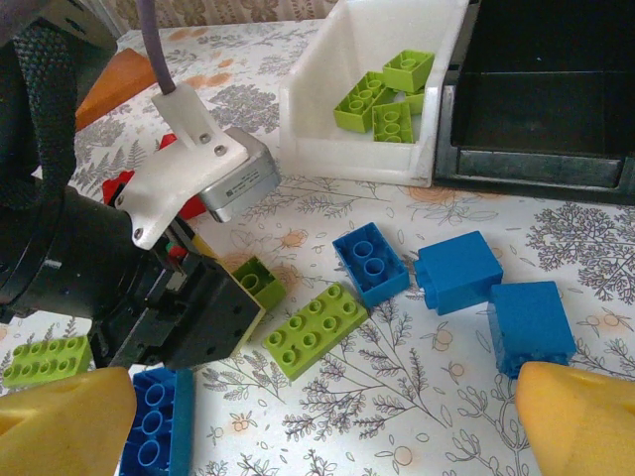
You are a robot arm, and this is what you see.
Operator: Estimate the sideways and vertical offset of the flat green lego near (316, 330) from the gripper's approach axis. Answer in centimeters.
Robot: 0.3 cm to the left; 8.5 cm down.
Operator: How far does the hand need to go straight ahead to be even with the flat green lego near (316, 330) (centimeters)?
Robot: Roughly 12.7 cm.
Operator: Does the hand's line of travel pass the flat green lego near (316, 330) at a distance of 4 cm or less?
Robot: No.
